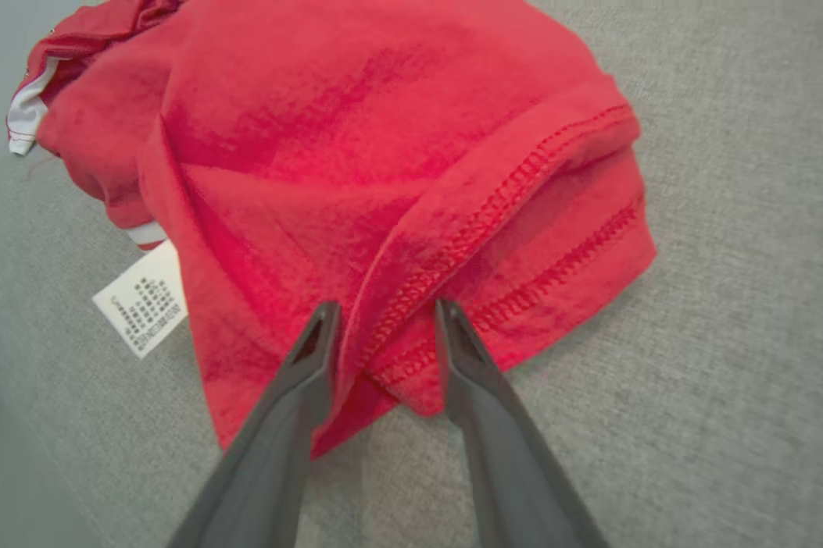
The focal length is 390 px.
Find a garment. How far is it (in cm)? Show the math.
Pixel: (367, 149)
Edge pixels: (180, 259), (564, 28)
Apparent size = √((564 − 180)² + (259 − 28)²) = 448 px
True size ≈ 14.0 cm
Depth = focal length × true size / apparent size = 390 × 14.0 / 448 = 12.2 cm
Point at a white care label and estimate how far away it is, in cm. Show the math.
Pixel: (141, 301)
Edge pixels: (128, 268), (175, 326)
Apparent size = √((175 − 128)² + (326 − 268)²) = 75 px
True size ≈ 2.4 cm
Depth = focal length × true size / apparent size = 390 × 2.4 / 75 = 12.5 cm
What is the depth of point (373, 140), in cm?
12.2
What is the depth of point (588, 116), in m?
0.097
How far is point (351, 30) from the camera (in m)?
0.123
